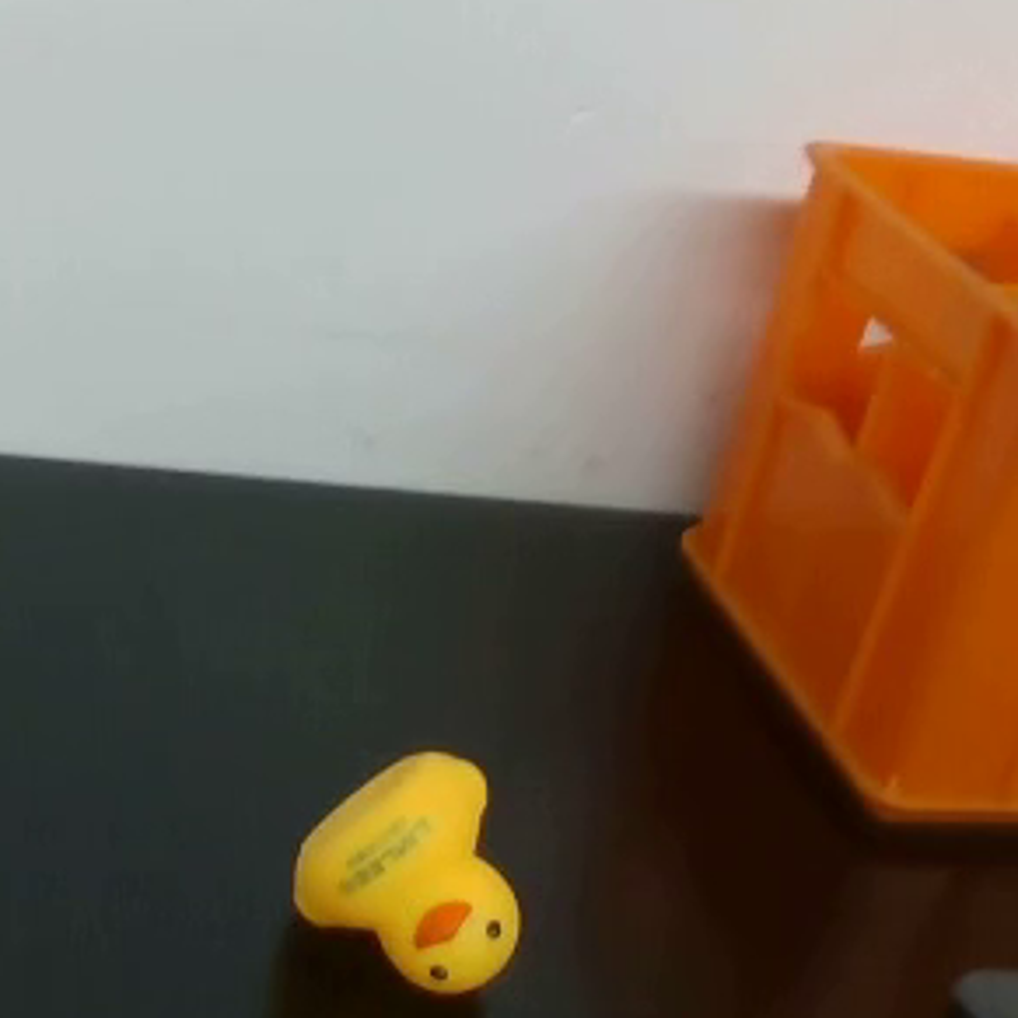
Identify the one closer to the camera: the yellow toy duck or the orange cutlery holder.
I'd say the yellow toy duck.
width of the yellow toy duck?
Roughly 4.6 cm.
Could you tell me how far apart the orange cutlery holder at (946,536) and the yellow toy duck at (386,869) really are?
Somewhere around 17.3 cm.
